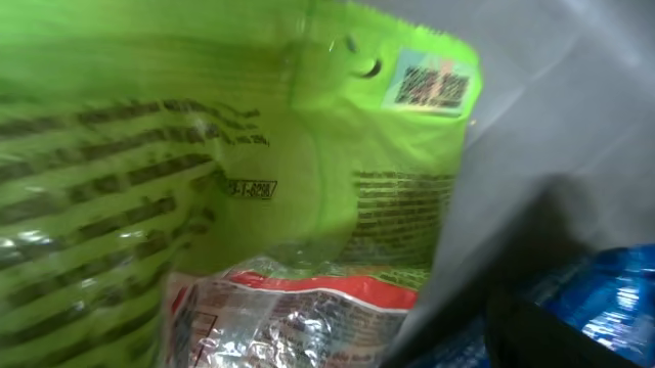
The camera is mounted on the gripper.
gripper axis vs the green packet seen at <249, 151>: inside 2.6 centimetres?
no
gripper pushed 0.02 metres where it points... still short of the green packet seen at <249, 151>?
yes
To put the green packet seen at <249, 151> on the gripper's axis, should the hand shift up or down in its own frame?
up
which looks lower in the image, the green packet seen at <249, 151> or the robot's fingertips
the robot's fingertips
